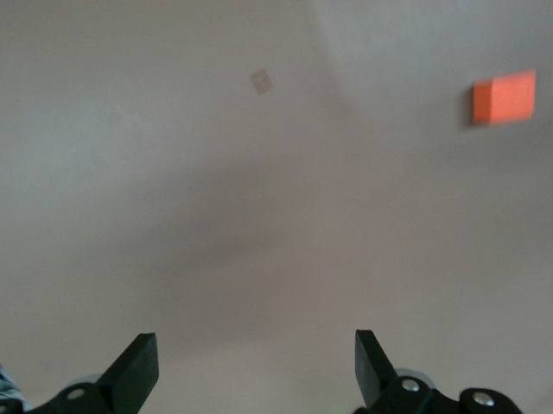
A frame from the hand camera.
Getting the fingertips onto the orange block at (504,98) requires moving 29 cm to the right, 18 cm up and 26 cm forward.
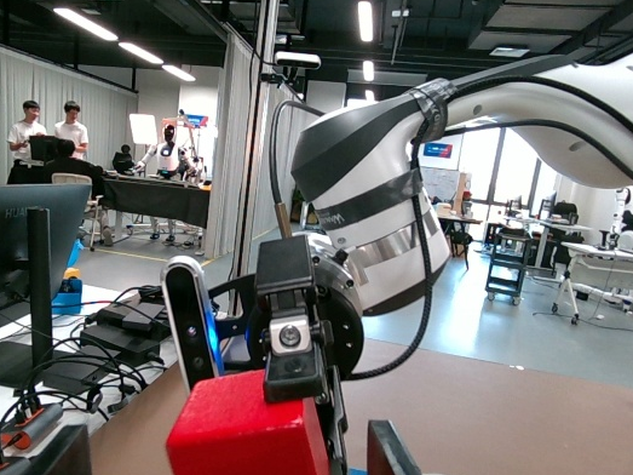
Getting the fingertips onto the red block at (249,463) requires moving 1 cm to the right, 3 cm down and 3 cm forward.
